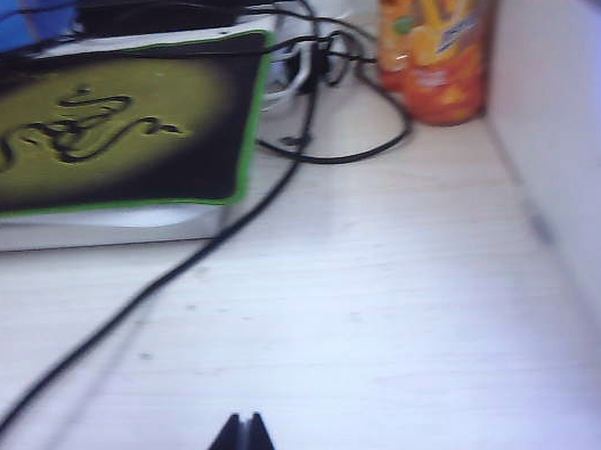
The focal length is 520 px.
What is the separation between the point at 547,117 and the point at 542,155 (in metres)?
0.025

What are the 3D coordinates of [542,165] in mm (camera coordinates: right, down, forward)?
(151, -37, 327)

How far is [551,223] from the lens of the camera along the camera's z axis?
31.8 centimetres

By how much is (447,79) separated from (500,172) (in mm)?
88

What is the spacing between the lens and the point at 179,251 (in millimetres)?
342

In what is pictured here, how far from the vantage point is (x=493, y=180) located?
1.216 ft

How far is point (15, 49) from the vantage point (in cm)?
48.9

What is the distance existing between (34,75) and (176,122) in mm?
185

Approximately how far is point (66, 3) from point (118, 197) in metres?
0.343

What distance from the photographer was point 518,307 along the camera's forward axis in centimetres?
28.2

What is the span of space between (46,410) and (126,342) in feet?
0.163

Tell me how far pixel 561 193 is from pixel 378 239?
10.9 centimetres

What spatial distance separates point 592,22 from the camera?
0.258 m

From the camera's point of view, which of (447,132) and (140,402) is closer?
(140,402)

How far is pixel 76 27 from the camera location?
51.2cm

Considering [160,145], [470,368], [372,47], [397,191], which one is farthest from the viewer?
[372,47]

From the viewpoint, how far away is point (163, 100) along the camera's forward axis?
0.372 meters

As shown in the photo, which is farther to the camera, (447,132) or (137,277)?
(447,132)

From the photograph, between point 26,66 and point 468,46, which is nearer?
point 468,46

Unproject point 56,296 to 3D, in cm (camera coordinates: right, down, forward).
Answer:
(-15.1, 4.4, 32.2)

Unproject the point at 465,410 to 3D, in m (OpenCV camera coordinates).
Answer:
(0.075, 0.084, 0.240)

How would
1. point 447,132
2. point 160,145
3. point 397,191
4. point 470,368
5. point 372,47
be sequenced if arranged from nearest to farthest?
point 470,368 < point 160,145 < point 397,191 < point 447,132 < point 372,47

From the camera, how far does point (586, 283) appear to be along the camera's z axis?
0.278m
